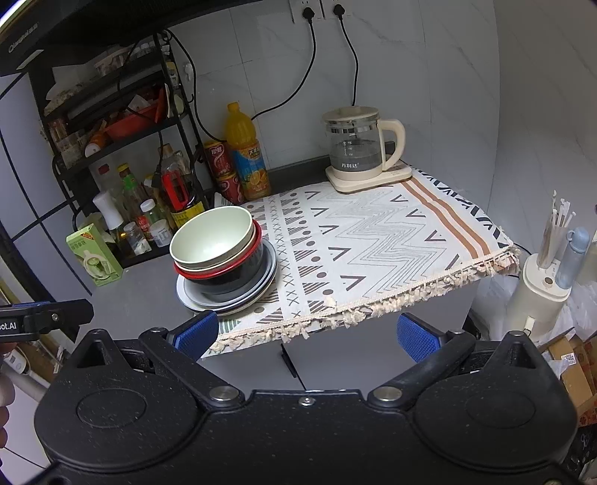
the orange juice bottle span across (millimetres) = 73
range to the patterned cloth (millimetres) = 516
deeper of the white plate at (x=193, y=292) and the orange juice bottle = orange juice bottle
